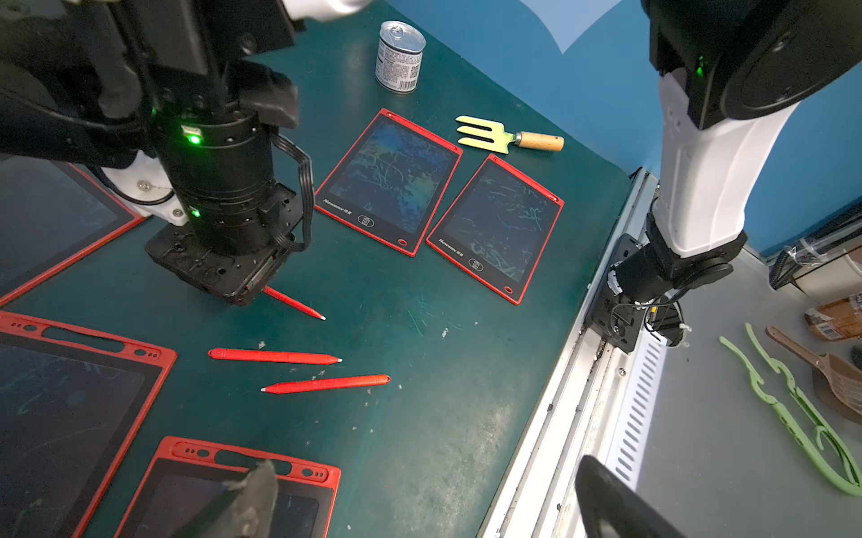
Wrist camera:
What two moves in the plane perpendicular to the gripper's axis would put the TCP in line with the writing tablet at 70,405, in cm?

27.2 cm left and 8.6 cm down

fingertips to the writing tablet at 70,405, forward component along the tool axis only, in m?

0.107 m

